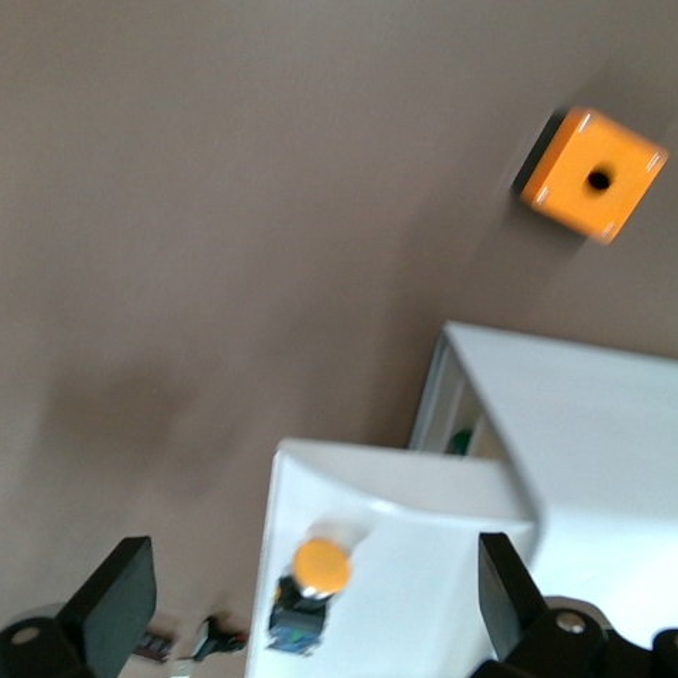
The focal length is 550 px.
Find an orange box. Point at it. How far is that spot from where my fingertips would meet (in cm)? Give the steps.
Where the fingertips would meet: at (315, 544), depth ≈ 16.4 cm
Orange box: at (597, 167), depth ≈ 42.9 cm
Forward = object depth - fingertip depth = 42.9 - 16.4 = 26.5 cm
Right of the fingertips ≈ 20.3 cm
Down from the fingertips ≈ -19.8 cm
Straight-line distance = √(forward² + right² + down²) = √(26.5² + 20.3² + (-19.8)²) = 38.8 cm
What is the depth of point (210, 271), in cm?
51.8
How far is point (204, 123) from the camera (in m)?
0.46
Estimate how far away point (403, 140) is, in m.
0.47
